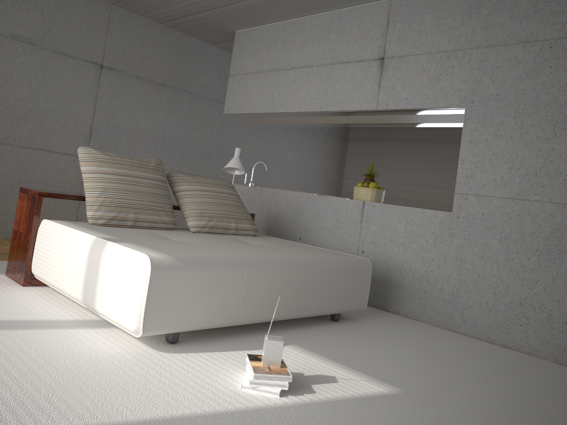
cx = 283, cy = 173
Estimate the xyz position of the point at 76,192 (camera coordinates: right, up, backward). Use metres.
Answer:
(-2.67, -0.24, -6.29)

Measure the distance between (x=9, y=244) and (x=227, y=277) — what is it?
3.57m

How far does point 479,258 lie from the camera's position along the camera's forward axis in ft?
13.6

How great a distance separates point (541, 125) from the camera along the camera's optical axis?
3.93m

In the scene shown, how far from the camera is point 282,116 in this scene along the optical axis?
6.27 metres

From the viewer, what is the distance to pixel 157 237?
3548 mm

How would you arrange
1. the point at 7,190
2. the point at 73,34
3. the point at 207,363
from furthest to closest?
the point at 73,34 → the point at 7,190 → the point at 207,363

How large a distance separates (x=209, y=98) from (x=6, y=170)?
10.1 ft

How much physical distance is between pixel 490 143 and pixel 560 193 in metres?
0.69

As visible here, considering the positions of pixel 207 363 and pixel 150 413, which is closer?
pixel 150 413

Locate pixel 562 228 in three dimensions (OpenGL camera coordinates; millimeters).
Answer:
(2129, -423, -3730)

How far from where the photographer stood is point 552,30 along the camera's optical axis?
157 inches

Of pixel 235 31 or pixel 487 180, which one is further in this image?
pixel 235 31

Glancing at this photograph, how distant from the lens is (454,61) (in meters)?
4.53

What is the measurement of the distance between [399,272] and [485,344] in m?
0.98

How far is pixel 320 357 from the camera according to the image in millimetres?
2970

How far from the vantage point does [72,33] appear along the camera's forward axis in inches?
241

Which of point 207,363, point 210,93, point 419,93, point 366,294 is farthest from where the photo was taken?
point 210,93

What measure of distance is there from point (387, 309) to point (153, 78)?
4532 mm

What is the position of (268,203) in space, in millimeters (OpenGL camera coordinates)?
(-185, -372, -5951)

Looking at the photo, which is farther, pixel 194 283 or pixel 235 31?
pixel 235 31

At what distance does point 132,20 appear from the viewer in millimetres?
6692

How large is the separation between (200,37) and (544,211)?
212 inches
